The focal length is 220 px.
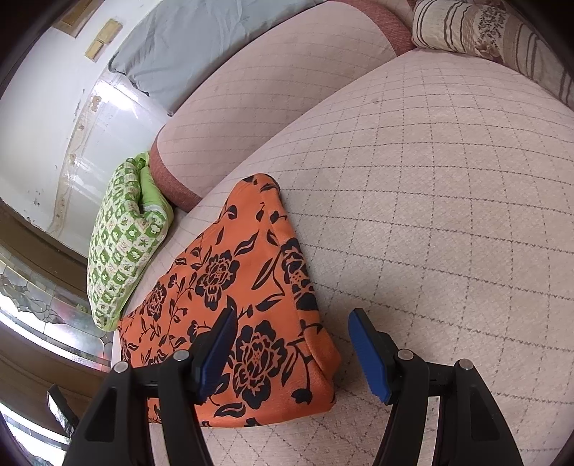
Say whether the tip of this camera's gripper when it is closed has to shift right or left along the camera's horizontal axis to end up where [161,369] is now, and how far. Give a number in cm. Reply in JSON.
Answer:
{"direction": "left", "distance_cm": 4.9}

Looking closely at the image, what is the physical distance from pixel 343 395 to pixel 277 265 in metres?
0.117

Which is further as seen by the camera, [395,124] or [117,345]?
[117,345]

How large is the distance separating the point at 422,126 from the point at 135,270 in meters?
0.682

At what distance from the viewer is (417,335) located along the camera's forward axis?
12.3cm

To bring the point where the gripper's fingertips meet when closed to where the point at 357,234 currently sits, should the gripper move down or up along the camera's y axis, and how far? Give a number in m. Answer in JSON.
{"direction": "up", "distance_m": 0.052}

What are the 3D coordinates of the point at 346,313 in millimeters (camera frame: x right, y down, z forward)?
(44, 49, 165)

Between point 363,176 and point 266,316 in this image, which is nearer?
point 266,316

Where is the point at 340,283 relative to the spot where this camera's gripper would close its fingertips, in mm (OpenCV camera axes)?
(41, -10, 53)

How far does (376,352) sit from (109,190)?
0.777m

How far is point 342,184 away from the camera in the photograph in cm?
23.2

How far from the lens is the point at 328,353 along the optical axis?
0.383ft

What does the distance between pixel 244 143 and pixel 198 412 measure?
0.510 meters

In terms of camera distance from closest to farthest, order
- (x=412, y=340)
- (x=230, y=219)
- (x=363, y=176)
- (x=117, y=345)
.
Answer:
(x=412, y=340) < (x=363, y=176) < (x=230, y=219) < (x=117, y=345)

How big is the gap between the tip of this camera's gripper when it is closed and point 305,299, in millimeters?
21

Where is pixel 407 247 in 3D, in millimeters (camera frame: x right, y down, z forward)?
(91, -3, 157)

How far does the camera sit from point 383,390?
0.063 meters

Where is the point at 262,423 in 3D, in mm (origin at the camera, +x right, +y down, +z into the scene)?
(-22, 130, 129)

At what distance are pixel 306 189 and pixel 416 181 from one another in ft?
0.440

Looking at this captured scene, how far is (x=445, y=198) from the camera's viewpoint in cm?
14.9

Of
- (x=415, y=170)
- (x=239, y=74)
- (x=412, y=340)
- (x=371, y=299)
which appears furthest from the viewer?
(x=239, y=74)

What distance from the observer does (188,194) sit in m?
0.535

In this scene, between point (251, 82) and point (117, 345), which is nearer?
point (251, 82)

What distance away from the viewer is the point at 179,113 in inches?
17.72

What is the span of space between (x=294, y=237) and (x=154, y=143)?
2.019ft

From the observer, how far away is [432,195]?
0.158 meters

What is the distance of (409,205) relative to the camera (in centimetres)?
17.0
